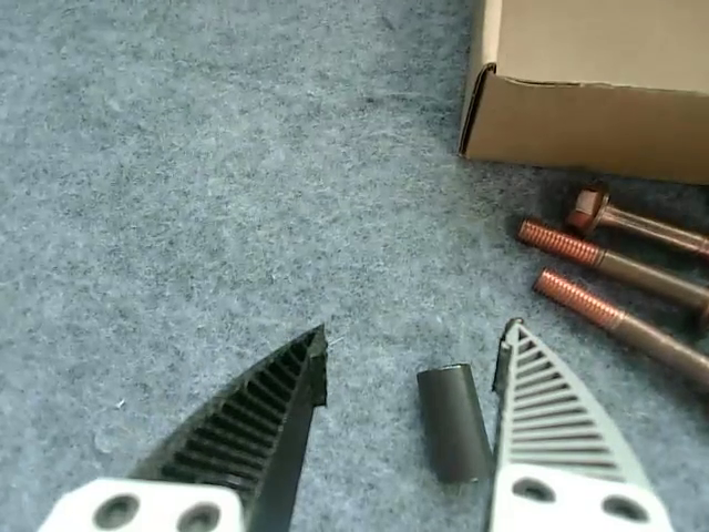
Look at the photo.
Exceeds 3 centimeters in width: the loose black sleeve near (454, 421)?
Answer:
no
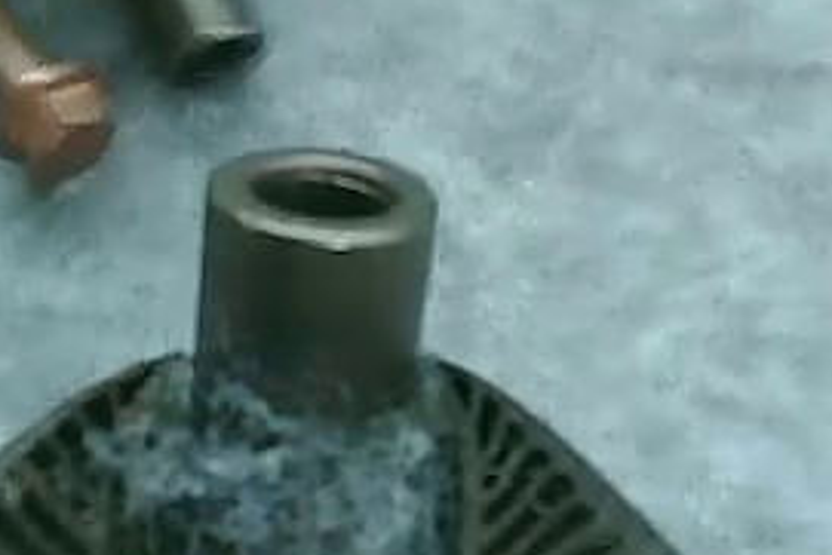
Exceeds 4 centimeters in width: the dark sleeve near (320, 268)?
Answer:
no
